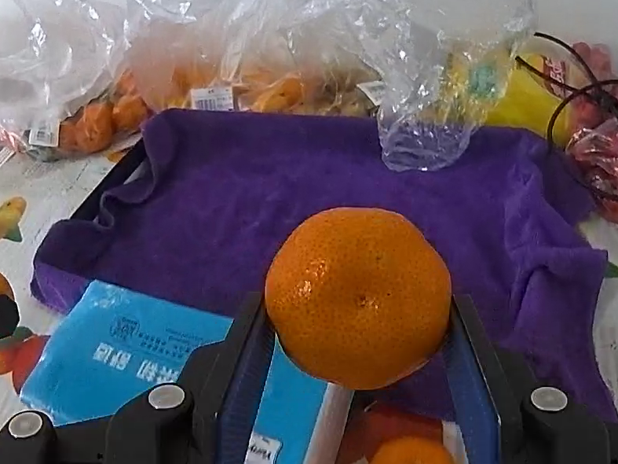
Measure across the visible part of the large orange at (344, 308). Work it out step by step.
Physical span ≈ 4.1 cm
Endpoints: (288, 355), (426, 240)
Span in the image = √((426 - 288)² + (355 - 240)²) = 180 px
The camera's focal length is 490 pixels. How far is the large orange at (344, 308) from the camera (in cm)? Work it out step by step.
Distance = focal length · physical span / span in the image = 490 · 4.1 / 180 = 11.2 cm
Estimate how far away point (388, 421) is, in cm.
23.0
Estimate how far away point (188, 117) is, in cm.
42.1
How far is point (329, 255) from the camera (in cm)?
10.5
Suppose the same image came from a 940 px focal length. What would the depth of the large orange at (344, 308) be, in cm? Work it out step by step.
Distance = focal length · physical span / span in the image = 940 · 4.1 / 180 = 21.4 cm
